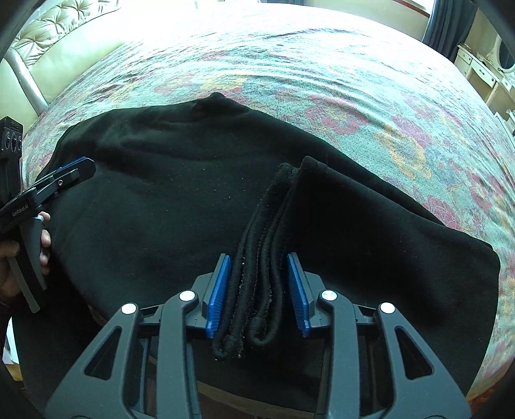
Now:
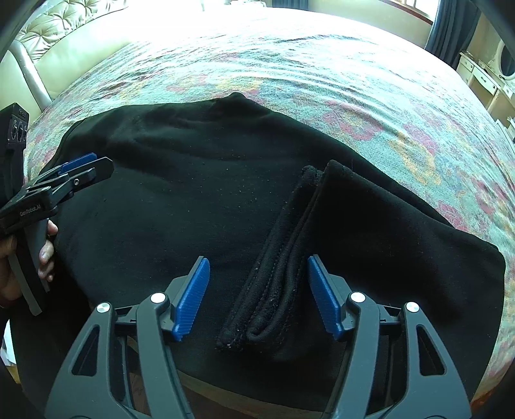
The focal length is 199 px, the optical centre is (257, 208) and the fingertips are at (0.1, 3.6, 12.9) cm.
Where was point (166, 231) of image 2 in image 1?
[147, 229]
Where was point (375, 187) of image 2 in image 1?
[352, 182]
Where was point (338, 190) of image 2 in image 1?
[314, 187]
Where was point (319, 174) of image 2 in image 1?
[294, 171]
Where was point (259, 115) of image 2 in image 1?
[237, 114]
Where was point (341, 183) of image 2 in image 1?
[316, 179]
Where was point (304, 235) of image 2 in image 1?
[280, 233]
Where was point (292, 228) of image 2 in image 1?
[268, 225]
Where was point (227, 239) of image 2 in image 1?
[200, 235]
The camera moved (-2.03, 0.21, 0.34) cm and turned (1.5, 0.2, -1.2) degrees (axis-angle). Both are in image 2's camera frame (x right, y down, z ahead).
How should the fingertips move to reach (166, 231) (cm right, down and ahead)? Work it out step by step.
In image 1: (147, 229)
Lens distortion: too large to triangulate
Depth by eye ≈ 13.3 cm
Right of the camera ≈ -6.6 cm
Down from the camera ≈ 1.7 cm
Offset = (right, down, depth) - fingertips = (-6.6, 1.7, 13.3) - (0.1, 3.6, 12.9) = (-6.7, -1.9, 0.4) cm
Would closing now pinch that exact spot? no
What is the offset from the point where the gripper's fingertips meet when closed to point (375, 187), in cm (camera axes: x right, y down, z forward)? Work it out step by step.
In image 1: (352, 182)
Lens distortion: too large to triangulate
Depth by eye ≈ 11.5 cm
Right of the camera ≈ 7.8 cm
Down from the camera ≈ -1.4 cm
Offset = (right, down, depth) - fingertips = (7.8, -1.4, 11.5) - (0.1, 3.6, 12.9) = (7.7, -5.0, -1.4) cm
Would closing now pinch that exact spot? no
